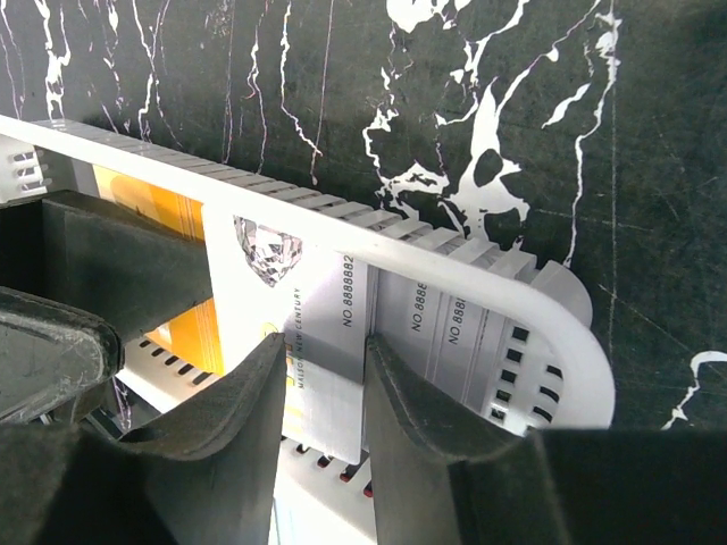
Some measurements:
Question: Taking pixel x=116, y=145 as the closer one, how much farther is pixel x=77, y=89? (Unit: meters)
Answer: 0.049

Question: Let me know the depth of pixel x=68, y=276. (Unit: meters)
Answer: 0.175

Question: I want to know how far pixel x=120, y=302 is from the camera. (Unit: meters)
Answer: 0.172

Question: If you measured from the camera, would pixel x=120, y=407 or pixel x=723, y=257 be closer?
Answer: pixel x=723, y=257

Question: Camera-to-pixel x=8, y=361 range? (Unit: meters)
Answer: 0.110

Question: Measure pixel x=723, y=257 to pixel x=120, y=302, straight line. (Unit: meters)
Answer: 0.176

